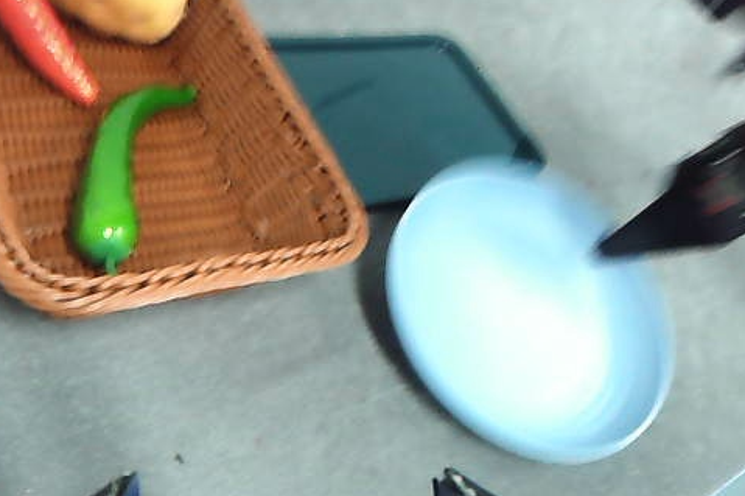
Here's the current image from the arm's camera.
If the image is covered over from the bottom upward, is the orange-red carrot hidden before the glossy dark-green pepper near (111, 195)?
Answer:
No
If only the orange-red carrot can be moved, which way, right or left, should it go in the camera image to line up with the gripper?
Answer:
Right
